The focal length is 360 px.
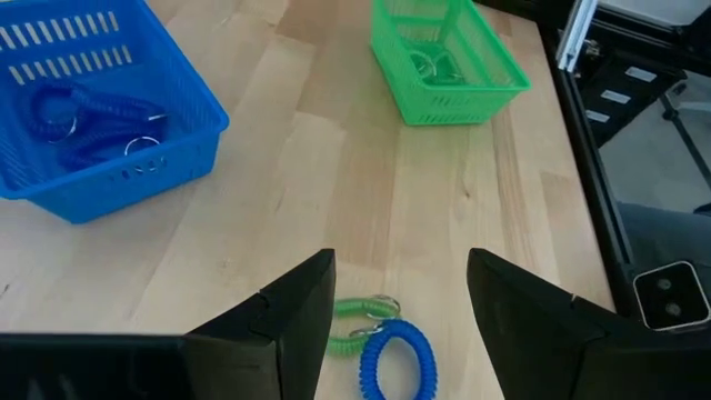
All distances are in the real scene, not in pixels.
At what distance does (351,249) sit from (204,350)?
223 mm

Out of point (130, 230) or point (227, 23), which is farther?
point (227, 23)

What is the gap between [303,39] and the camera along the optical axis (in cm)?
38.6

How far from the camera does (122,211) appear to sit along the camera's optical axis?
0.240 metres

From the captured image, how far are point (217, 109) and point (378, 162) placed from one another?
0.140 metres

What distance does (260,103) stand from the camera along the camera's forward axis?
1.050 feet

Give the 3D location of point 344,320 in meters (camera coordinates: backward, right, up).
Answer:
(-0.235, -0.009, -0.076)

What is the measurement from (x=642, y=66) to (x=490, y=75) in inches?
14.82

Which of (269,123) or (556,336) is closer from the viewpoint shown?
(556,336)

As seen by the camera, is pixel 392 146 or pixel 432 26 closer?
pixel 392 146

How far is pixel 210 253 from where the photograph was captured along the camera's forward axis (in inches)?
9.38

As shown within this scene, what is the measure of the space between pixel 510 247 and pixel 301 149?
0.192m

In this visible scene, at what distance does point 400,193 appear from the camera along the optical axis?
0.301 meters

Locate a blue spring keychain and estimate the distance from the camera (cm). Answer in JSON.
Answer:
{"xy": [397, 358], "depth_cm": 22.9}

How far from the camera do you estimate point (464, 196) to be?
0.316 meters

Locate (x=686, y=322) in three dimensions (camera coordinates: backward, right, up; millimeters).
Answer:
(-244, 224, -81)

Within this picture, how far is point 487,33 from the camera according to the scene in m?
0.370

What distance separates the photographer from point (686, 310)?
0.806 feet
